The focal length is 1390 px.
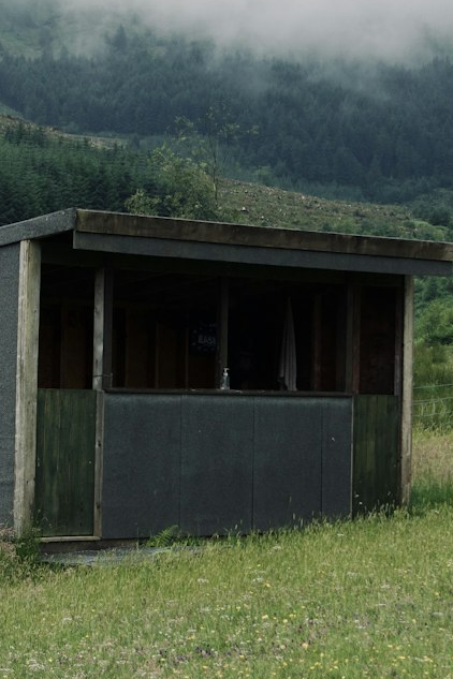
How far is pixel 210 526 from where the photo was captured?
60.9 feet

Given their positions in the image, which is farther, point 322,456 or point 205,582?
point 322,456

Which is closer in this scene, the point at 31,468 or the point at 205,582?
the point at 205,582

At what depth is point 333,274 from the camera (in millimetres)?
20304

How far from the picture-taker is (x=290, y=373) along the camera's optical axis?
20581 millimetres

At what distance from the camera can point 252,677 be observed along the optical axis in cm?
926

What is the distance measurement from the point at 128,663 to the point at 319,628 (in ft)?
5.00

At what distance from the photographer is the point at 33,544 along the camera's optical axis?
16.7m

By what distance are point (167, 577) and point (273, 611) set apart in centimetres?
289

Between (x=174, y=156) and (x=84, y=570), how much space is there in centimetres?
6389

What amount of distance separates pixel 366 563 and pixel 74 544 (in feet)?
15.7

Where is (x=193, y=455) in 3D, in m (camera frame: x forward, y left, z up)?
(18.40, 0.43, -1.49)

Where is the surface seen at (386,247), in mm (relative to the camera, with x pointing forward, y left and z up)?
(19721, -2265, 1306)

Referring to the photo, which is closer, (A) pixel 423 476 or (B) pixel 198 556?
(B) pixel 198 556

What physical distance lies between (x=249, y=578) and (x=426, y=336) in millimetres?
41313

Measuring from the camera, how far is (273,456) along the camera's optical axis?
19.2 m

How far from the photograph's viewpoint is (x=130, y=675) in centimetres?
961

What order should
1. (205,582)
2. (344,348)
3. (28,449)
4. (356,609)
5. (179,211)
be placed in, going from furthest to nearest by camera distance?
(179,211) → (344,348) → (28,449) → (205,582) → (356,609)

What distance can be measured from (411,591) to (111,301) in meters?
7.21

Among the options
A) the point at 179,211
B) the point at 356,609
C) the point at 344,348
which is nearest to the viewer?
the point at 356,609

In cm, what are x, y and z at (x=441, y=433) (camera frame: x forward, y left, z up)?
(3109, -470, -203)

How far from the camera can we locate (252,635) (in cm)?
1065

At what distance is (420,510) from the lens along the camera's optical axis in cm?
1989
